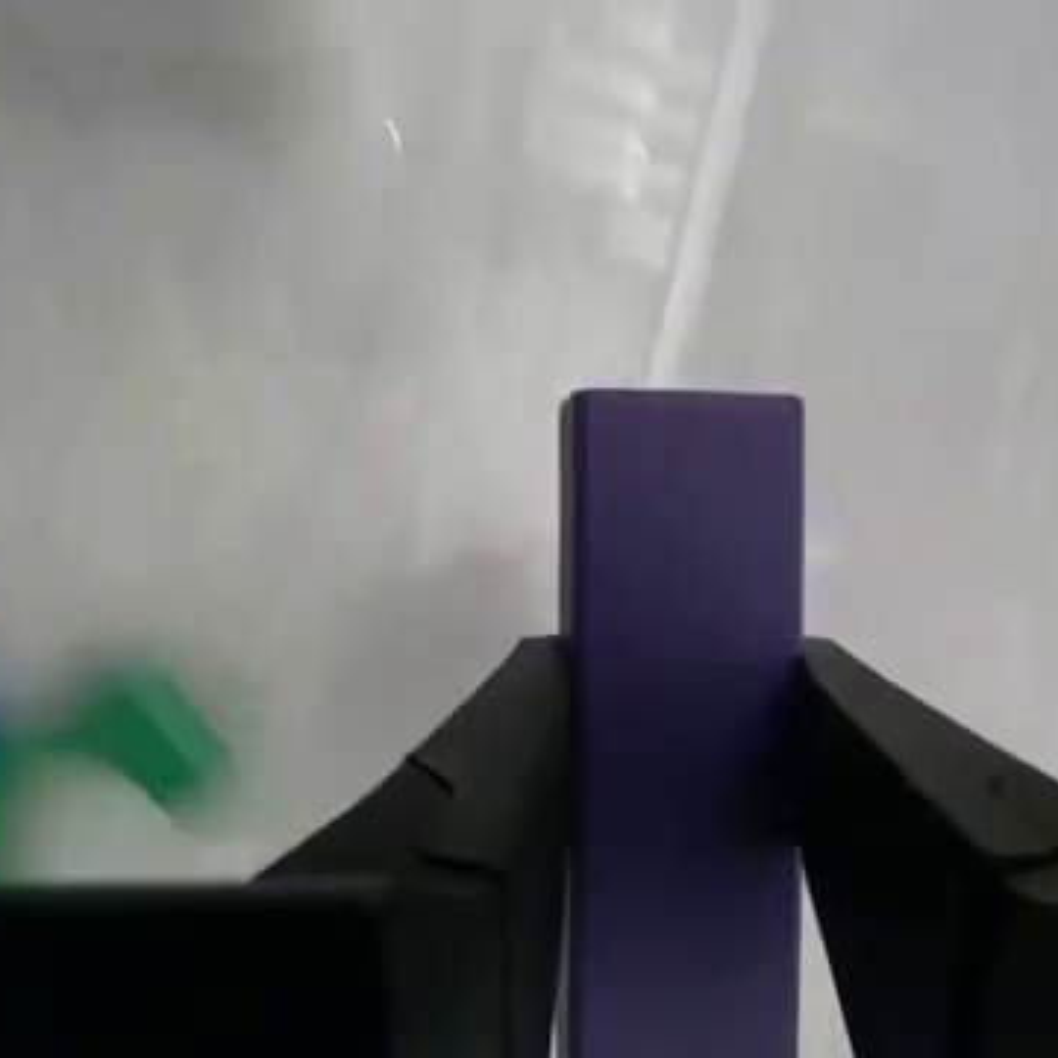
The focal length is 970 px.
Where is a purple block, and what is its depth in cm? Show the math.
Location: (683, 459)
Opposite edges: (580, 724), (777, 724)
Apparent size = 777 − 580 = 197 px
Real size ≈ 2.0 cm
Depth = focal length × real size ÷ apparent size = 970 × 2.0 ÷ 197 = 9.8 cm
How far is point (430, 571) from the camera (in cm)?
20.0
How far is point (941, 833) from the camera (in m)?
0.066
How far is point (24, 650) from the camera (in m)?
0.184
